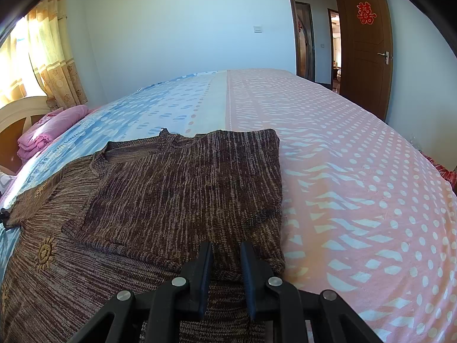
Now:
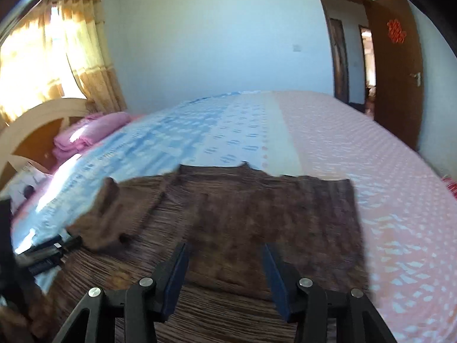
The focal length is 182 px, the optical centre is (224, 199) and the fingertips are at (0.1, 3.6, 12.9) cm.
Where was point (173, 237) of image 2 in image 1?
[85, 206]
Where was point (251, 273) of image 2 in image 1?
[137, 233]
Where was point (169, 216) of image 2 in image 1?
[89, 189]
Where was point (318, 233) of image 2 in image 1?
[217, 186]
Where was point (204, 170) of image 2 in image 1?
[130, 143]
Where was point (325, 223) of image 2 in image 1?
[228, 175]
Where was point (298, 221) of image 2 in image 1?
[197, 175]
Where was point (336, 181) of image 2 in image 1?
[254, 132]
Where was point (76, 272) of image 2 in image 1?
[21, 254]
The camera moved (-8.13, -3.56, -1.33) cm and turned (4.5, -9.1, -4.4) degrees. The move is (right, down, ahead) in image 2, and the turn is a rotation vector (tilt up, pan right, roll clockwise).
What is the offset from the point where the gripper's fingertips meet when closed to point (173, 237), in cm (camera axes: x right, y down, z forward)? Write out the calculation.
Match in image 1: (85, 206)
Lens distortion: too large to triangulate
Depth by eye ≈ 22.3 cm
Right of the camera ≈ -6.5 cm
Down from the camera ≈ 4.8 cm
Offset = (right, down, depth) - fingertips = (-6.5, 4.8, 22.3) - (0.1, 3.6, 12.9) = (-6.6, 1.2, 9.4) cm
Is that point where the fingertips would close? no
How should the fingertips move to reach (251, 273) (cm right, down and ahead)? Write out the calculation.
Match in image 1: (137, 233)
Lens distortion: too large to triangulate
Depth by eye ≈ 16.4 cm
Right of the camera ≈ 2.6 cm
Down from the camera ≈ 7.1 cm
Offset = (right, down, depth) - fingertips = (2.6, 7.1, 16.4) - (0.1, 3.6, 12.9) = (2.5, 3.5, 3.5) cm
Is that point where the fingertips would close? no
